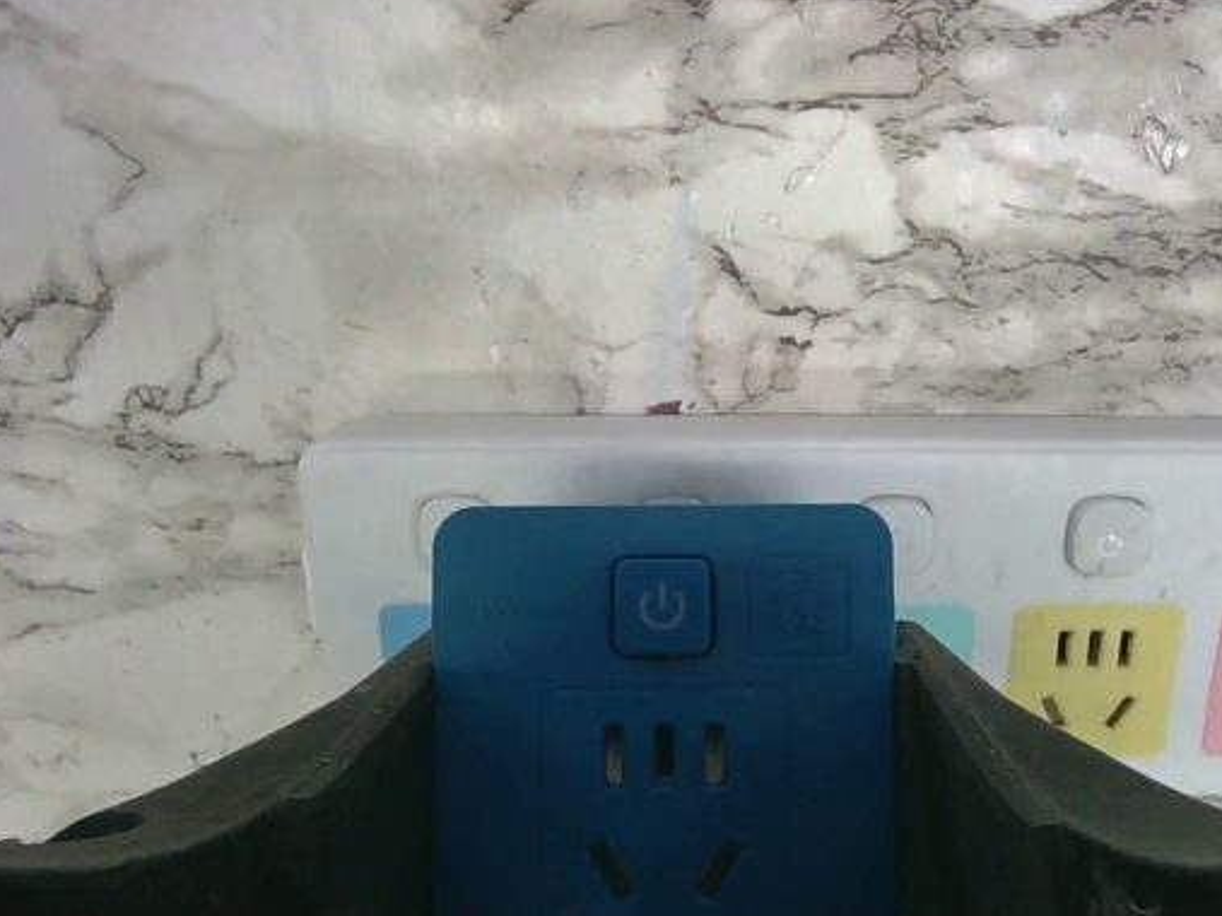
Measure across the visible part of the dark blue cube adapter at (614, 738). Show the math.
Actual size ≈ 5.9 cm
Endpoints: (437, 738), (893, 738)
Size in the image = 893 - 437 = 456 px
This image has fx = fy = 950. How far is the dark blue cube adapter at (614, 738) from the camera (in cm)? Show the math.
Depth = focal length * actual size / size in the image = 950 * 5.9 / 456 = 12.3 cm
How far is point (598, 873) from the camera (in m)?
0.122
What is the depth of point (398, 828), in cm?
10.6
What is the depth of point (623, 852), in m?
0.122
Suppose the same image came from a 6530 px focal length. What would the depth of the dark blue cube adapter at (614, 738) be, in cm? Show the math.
Depth = focal length * actual size / size in the image = 6530 * 5.9 / 456 = 84.5 cm
